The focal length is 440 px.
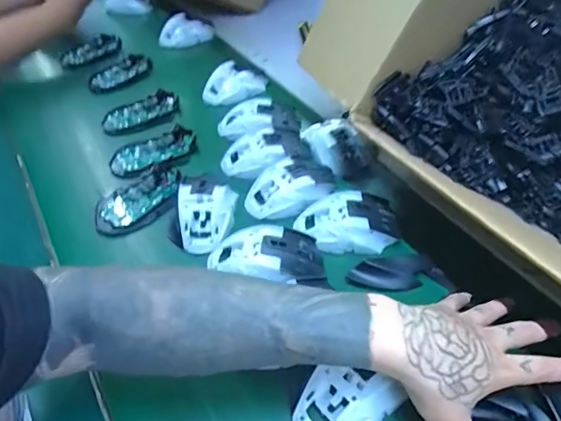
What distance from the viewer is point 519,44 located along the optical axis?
17.34 inches

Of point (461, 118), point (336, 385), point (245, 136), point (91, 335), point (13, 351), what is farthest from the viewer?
point (245, 136)

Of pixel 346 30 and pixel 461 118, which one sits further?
pixel 346 30

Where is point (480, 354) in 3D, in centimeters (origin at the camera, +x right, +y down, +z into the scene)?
(14.3, 10.3, 31.4)

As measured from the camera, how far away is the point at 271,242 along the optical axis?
441 millimetres

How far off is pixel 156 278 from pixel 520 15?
1.407ft

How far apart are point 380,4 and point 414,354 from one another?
1.506 feet

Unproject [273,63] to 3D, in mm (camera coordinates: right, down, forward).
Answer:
(-13, -261, 783)

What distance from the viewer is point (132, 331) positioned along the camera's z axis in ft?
0.959

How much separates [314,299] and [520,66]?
1.077ft

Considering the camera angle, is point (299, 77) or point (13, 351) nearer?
point (13, 351)

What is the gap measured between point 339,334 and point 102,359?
0.164m

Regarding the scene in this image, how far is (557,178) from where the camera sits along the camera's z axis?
0.444 m

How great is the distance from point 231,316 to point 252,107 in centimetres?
38.6

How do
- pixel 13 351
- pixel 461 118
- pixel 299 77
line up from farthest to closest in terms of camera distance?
pixel 299 77
pixel 461 118
pixel 13 351

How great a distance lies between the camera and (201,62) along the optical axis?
80.5 centimetres

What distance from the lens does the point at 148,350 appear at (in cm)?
29.7

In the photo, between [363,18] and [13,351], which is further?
[363,18]

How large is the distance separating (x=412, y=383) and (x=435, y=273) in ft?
0.553

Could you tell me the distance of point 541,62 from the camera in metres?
0.442

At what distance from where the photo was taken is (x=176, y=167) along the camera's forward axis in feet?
1.864

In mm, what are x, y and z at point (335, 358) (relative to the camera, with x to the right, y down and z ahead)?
(37, 101, 301)

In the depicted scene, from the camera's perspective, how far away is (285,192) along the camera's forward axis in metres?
0.517
